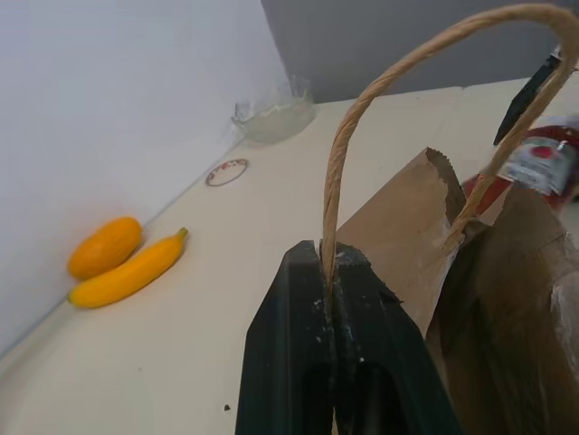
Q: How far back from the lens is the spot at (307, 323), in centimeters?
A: 6.3 centimeters.
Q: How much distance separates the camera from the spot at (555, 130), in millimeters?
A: 301 millimeters.
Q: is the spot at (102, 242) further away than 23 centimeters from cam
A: Yes.
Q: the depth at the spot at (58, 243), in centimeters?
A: 53.8 centimeters.
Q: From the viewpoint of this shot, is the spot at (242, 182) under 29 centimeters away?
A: No.
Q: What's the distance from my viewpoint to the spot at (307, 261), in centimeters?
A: 7.7 centimeters.
